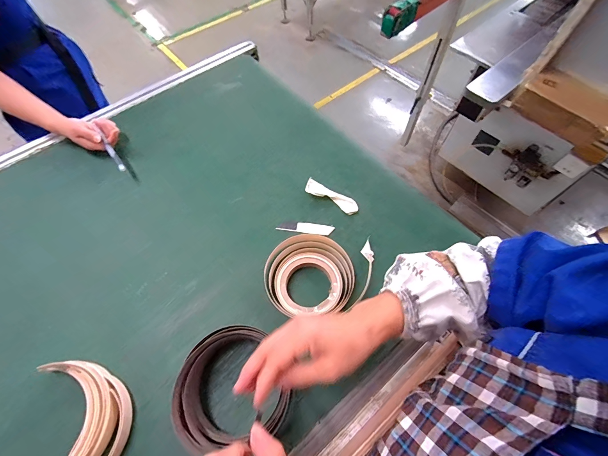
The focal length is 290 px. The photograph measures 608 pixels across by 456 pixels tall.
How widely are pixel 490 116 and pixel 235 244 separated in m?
1.277

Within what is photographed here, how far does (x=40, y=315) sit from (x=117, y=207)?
21.7 centimetres

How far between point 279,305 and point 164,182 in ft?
1.206

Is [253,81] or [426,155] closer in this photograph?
[253,81]

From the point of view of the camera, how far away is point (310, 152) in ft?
2.008

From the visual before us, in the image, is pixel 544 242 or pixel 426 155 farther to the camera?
pixel 426 155

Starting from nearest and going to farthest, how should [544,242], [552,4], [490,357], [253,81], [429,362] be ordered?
1. [490,357]
2. [544,242]
3. [429,362]
4. [253,81]
5. [552,4]

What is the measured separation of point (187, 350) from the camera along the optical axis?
17.75 inches

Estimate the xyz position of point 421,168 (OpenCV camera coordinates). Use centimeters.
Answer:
(74.9, -37.7, 183.3)

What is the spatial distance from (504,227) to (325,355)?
5.700 feet

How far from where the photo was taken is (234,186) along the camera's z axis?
586mm

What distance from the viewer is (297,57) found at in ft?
7.826

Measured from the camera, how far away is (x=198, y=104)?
0.703 meters

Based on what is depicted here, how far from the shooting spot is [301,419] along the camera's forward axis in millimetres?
394

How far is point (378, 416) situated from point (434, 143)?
203.2cm

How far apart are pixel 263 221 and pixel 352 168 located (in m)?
0.214

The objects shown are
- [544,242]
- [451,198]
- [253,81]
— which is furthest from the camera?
[451,198]

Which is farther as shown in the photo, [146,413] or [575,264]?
[146,413]

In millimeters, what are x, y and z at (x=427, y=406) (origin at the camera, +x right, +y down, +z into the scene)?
(106, 152, 245)

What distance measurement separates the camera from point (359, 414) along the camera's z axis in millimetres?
404

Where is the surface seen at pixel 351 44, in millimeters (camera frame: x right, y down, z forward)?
(380, -1480, 2320)

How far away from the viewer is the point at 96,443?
1.267ft

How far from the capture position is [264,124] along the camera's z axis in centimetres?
66.1
